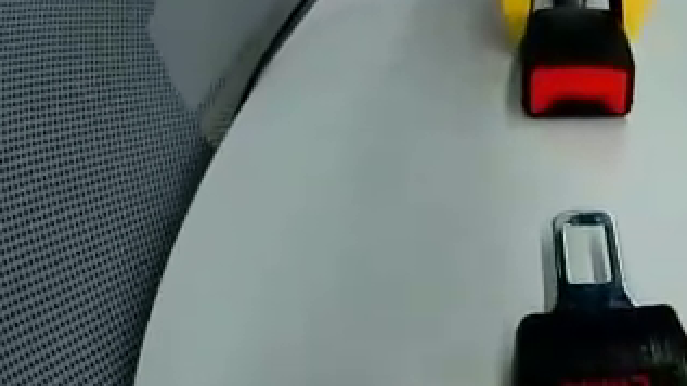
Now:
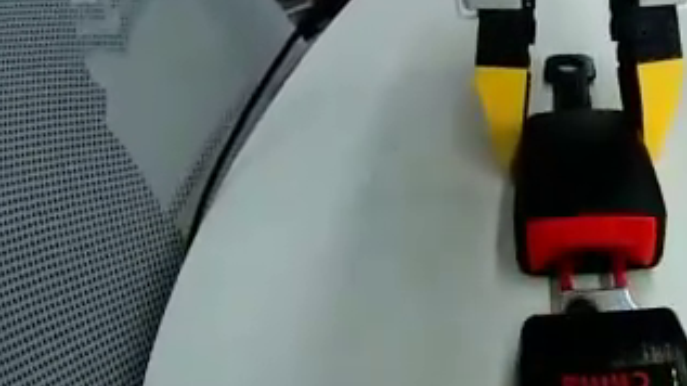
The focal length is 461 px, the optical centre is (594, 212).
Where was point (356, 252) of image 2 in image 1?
[390, 107]
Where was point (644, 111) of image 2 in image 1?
[624, 5]
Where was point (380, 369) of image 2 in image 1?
[409, 181]
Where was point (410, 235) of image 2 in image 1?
[436, 95]
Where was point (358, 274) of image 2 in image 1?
[392, 121]
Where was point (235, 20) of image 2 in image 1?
out of view
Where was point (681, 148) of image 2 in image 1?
[654, 46]
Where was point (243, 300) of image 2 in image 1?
[288, 147]
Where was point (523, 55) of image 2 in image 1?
out of view
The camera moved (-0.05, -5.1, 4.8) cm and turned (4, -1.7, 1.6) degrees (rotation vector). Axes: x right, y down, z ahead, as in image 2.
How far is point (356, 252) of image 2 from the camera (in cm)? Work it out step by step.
In image 1: (390, 107)
Lens distortion: too large to triangulate
Estimated depth ~ 16.8 cm
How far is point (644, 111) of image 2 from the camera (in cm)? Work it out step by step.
In image 1: (624, 5)
Lens distortion: too large to triangulate
Estimated depth ~ 18.8 cm
